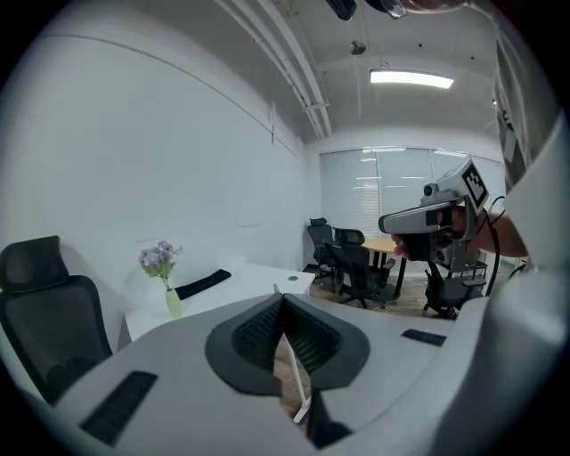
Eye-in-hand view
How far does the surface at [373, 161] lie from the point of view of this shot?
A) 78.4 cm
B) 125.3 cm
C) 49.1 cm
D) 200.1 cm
D
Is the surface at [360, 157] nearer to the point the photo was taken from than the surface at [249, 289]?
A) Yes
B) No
B
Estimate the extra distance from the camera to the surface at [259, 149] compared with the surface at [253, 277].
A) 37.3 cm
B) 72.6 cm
A
